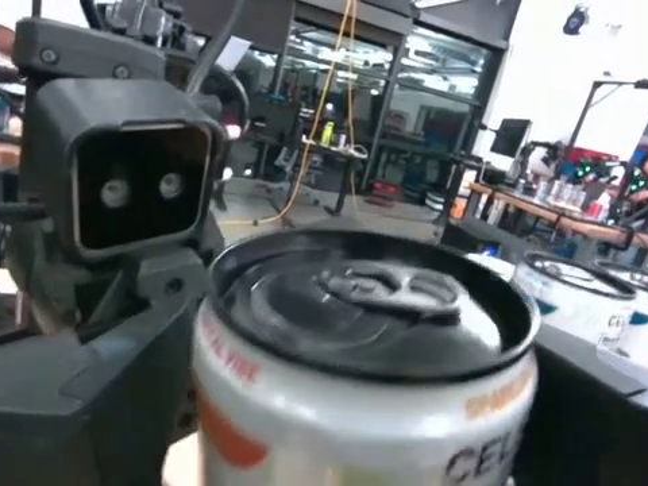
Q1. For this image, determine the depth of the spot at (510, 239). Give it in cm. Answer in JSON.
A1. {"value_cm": 348.2}

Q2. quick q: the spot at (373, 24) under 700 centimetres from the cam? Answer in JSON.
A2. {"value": true}

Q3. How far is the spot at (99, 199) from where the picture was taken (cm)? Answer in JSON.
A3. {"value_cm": 12.9}

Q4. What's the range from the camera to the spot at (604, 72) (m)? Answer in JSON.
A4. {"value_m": 4.098}

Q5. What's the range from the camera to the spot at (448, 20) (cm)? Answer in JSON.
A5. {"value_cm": 460.5}

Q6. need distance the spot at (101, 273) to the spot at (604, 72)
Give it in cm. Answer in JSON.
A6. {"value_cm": 498.2}

